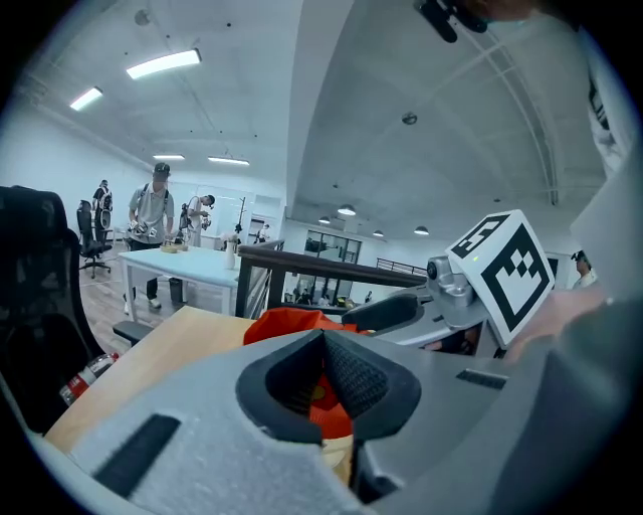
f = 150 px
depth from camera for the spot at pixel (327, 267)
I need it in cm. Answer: 67.8 cm
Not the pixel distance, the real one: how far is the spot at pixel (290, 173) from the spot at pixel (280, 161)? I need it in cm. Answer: 234.5 cm
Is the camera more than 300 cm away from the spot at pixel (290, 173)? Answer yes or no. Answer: No
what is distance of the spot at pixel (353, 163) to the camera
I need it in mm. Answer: 3437 mm
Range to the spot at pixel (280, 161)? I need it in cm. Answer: 401.1 cm
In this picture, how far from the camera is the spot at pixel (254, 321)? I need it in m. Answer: 0.528 m
